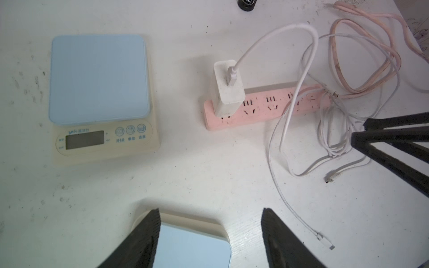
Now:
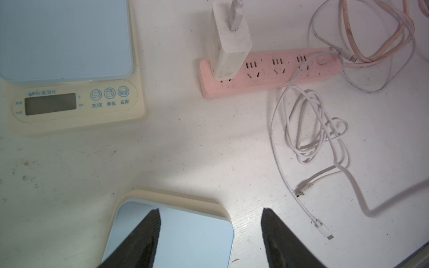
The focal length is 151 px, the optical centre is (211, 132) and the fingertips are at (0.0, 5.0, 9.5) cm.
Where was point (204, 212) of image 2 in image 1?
[205, 232]
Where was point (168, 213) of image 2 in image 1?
[174, 232]
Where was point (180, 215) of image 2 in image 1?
[184, 234]
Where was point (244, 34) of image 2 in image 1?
[239, 88]
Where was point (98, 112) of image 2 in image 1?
[121, 145]
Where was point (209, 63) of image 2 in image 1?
[211, 103]
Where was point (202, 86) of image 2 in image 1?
[205, 120]
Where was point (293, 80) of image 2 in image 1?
[285, 115]
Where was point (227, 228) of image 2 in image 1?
[226, 247]
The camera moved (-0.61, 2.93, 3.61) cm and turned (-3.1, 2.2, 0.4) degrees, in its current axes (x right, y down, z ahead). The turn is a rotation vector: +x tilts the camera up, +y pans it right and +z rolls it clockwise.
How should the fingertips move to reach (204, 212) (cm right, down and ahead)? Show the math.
Same point in image 1: (205, 232)
Lens distortion: small
With the camera's turn undone = (205, 232) rotated by (3.1, -2.2, -0.4) degrees = (200, 221)
Parallax in y = 221 − 212 = 9 px, too small to triangulate
Depth ≈ 17.1 cm
Right of the camera ≈ -0.9 cm
Down from the camera ≈ 8.6 cm
Offset = (right, down, depth) − fingertips = (-0.9, 8.6, 17.1) − (0.0, 5.0, 9.5) = (-0.9, 3.6, 7.6) cm
Between the fingers? no
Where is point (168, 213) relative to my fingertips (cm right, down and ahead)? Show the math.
Same point in image 1: (174, 232)
Lens distortion: small, but non-square pixels can throw off triangulation
Depth ≈ 15.6 cm
Right of the camera ≈ -4.5 cm
Down from the camera ≈ 7.9 cm
Offset = (right, down, depth) − fingertips = (-4.5, 7.9, 15.6) − (0.0, 5.0, 9.5) = (-4.5, 2.9, 6.1) cm
Between the fingers? no
